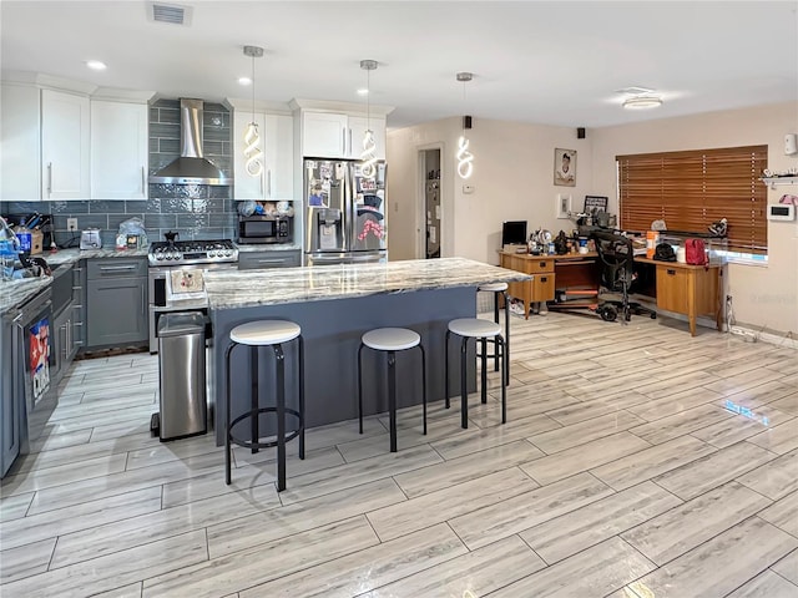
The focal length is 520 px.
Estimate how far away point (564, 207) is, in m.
7.24
